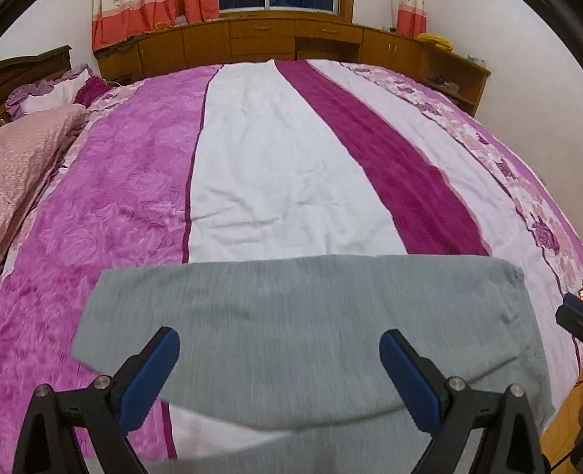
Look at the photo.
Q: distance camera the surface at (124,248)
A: 11.3 inches or so.
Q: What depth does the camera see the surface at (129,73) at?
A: It's 54.9 inches away.
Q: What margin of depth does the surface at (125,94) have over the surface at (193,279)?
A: About 22.8 inches further away.
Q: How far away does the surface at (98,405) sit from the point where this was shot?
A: 1.7 inches from the camera.
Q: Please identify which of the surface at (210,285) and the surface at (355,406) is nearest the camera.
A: The surface at (355,406) is nearer the lens.
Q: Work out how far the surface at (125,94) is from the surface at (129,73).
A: I get 41.3 inches.
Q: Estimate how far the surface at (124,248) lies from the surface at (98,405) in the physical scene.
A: Roughly 11.9 inches.
